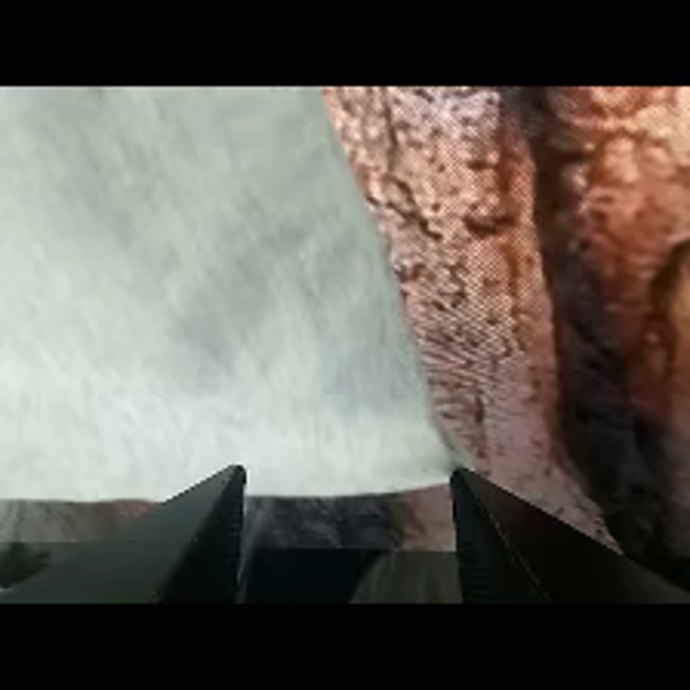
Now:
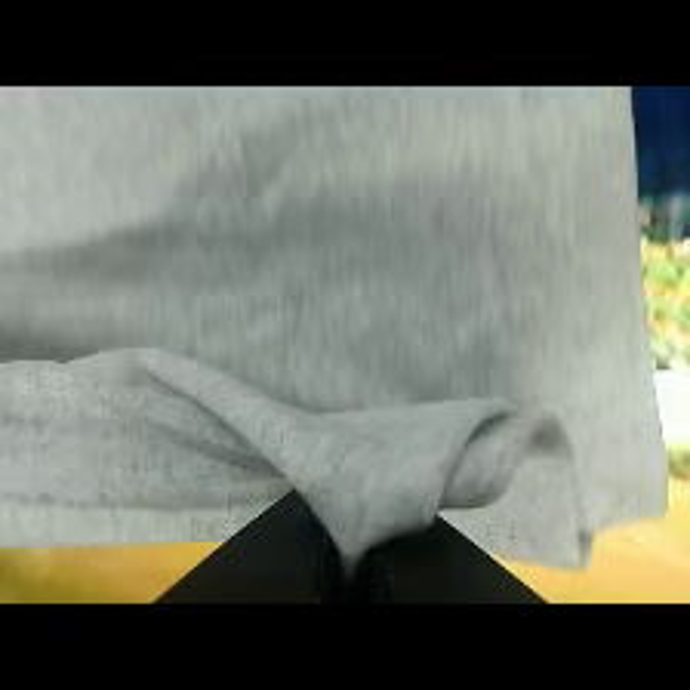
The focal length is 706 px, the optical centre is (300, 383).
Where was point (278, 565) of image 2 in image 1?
on the gripper
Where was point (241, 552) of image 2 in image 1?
on the gripper
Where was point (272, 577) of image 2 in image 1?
on the gripper
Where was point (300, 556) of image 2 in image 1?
on the gripper
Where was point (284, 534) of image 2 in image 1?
on the gripper
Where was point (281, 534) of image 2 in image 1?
on the gripper
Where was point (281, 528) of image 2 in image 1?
on the gripper
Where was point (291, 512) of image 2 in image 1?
on the gripper
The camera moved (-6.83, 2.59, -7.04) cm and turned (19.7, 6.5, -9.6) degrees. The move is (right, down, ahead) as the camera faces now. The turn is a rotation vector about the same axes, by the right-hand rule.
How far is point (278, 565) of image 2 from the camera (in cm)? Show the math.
In image 1: it moves with the camera, so can't triangulate
Depth by eye: about 11.2 cm
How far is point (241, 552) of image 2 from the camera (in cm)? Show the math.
In image 1: it moves with the camera, so can't triangulate
Depth by eye: about 11.6 cm
